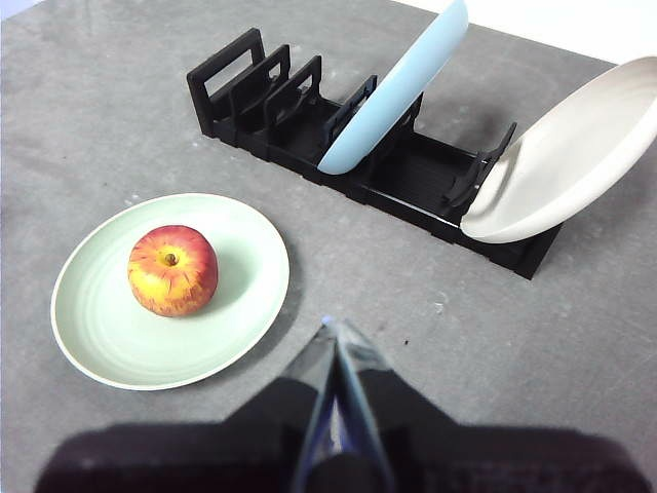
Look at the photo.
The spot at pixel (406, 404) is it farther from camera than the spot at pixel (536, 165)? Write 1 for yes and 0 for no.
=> 0
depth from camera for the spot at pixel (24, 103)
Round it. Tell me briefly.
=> 23 in.
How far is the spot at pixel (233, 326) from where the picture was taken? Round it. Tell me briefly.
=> Approximately 16 in.
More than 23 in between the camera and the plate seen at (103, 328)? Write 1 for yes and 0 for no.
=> 0
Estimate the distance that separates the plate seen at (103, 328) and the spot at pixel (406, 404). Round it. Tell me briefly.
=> Close to 15 in.
